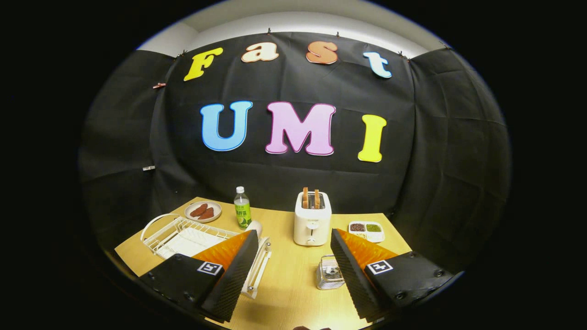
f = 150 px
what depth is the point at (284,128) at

roughly 70.6 centimetres

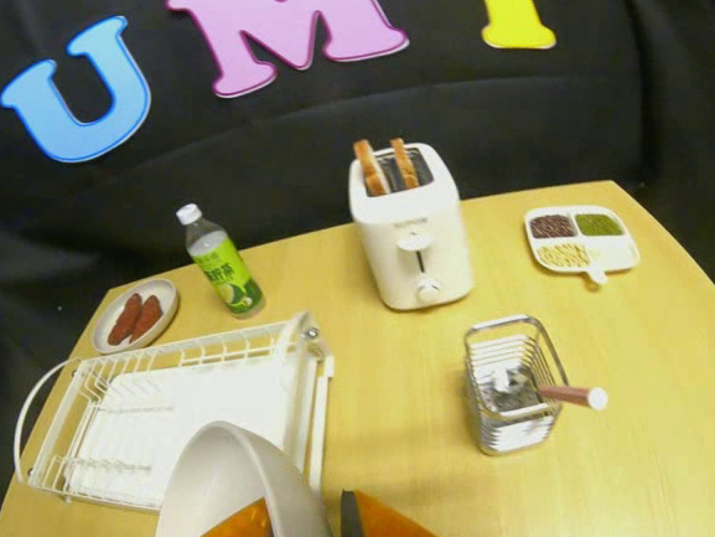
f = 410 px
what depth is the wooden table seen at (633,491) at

roughly 24.2 centimetres

